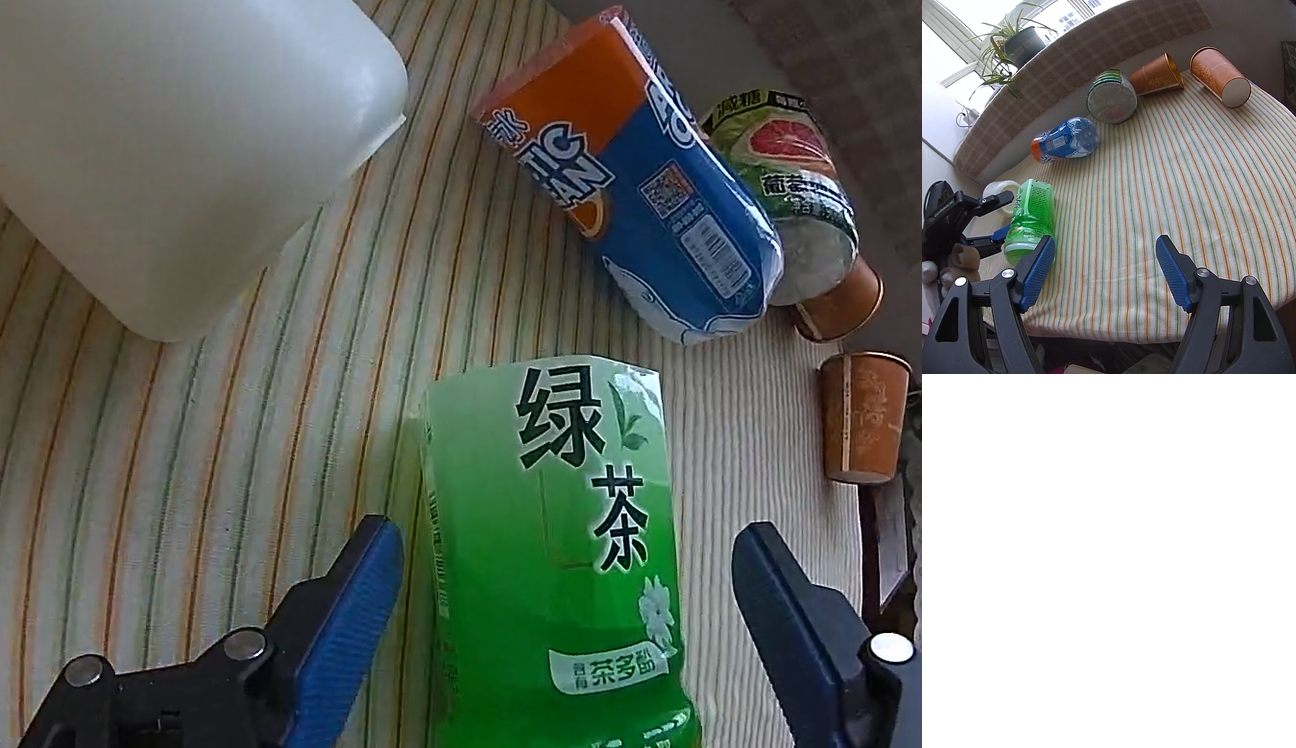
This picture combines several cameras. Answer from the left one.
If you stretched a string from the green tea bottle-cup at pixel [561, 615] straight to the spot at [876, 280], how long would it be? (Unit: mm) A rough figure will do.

355

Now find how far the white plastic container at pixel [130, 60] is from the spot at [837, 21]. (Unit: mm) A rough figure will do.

368

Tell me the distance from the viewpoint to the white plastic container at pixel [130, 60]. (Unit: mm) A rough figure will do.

64

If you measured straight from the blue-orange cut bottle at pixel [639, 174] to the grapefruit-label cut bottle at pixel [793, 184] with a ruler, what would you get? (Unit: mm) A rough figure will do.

115

